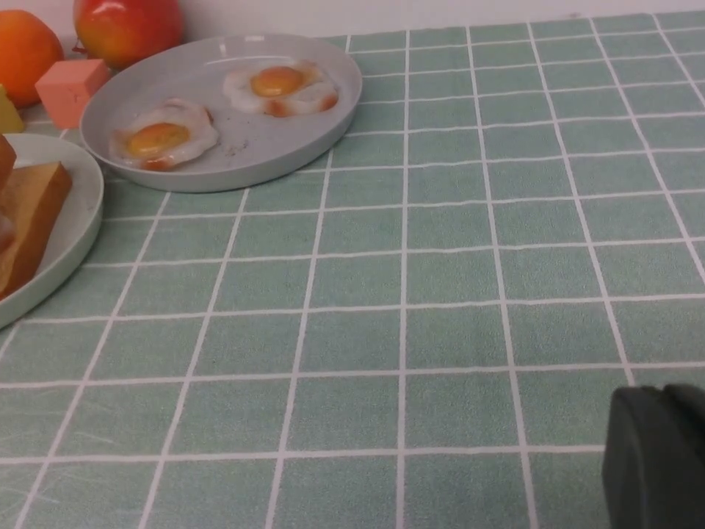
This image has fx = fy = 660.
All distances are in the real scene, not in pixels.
How far is it from point [138, 496] over to point [277, 447]?

0.055 metres

Quick one: point [310, 72] or point [641, 127], which is farther out from the camera?

point [310, 72]

Which has the larger distance to the camera, point [678, 136] or point [29, 450]?

point [678, 136]

Check: point [277, 447] nearer than 0.11 metres to camera? Return a boolean.

false

